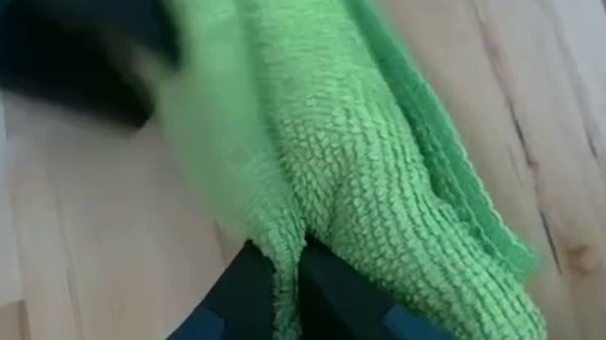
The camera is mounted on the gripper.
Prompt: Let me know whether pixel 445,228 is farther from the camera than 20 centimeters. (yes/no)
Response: No.

